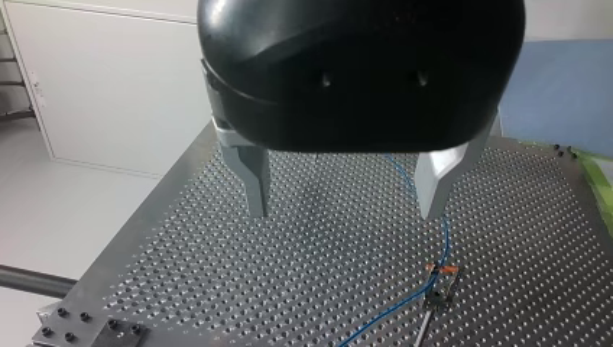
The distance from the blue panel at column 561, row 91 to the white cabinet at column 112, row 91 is 60.6 inches.
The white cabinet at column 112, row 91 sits 67.3 inches from the camera.
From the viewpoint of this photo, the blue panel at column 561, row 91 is 46.2 inches away.
